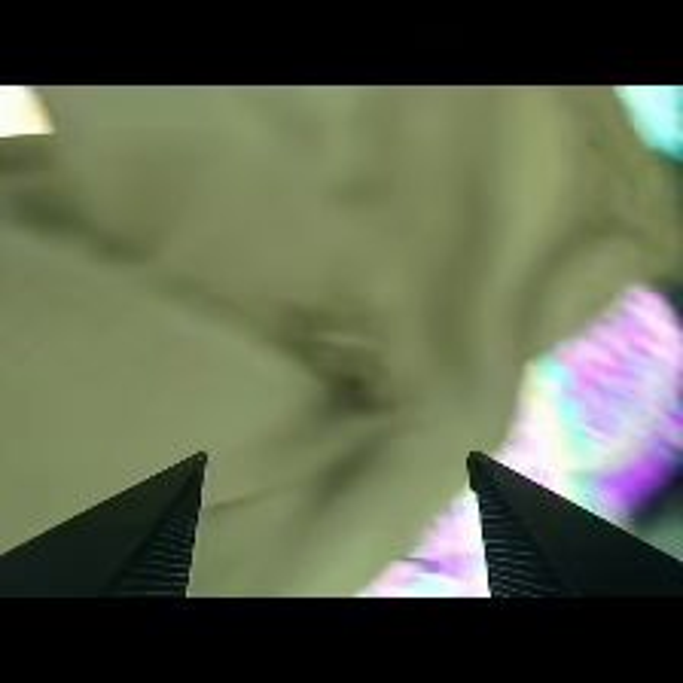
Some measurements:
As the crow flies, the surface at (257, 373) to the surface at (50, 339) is 0.098 m.
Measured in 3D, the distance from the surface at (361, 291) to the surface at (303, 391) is 0.064 m.
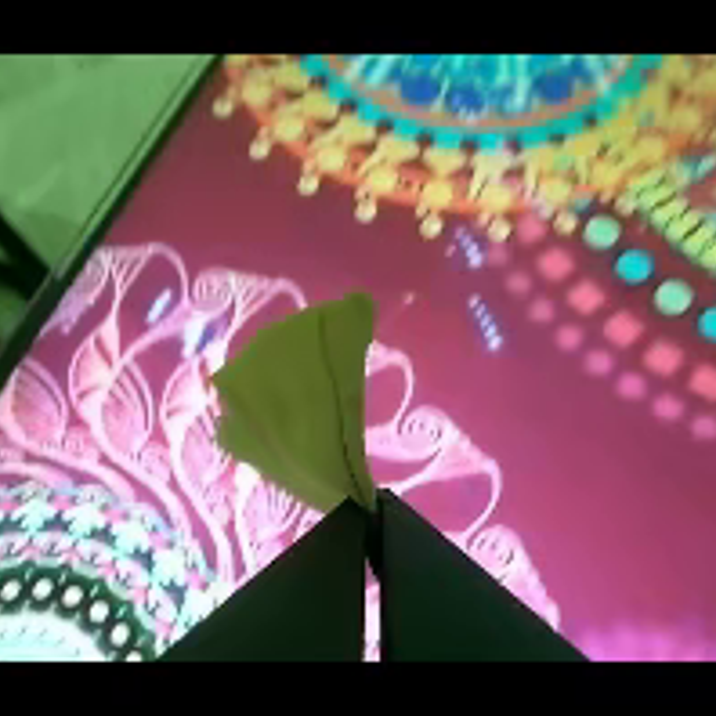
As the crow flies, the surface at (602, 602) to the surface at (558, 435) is 0.102 m.
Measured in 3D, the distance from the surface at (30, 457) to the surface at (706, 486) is 0.425 m.
